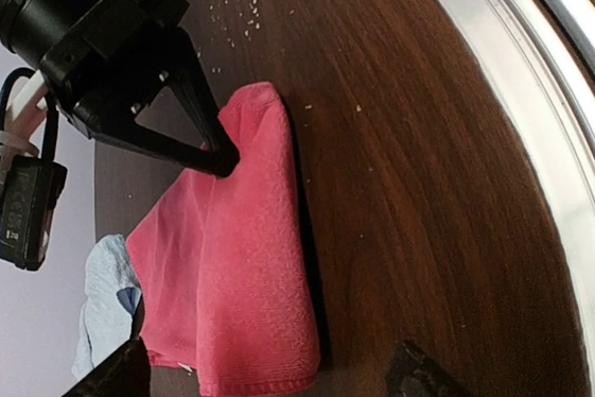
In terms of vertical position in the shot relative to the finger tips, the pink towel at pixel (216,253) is further up.
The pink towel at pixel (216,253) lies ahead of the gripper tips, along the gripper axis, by 8cm.
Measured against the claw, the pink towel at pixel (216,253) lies left.
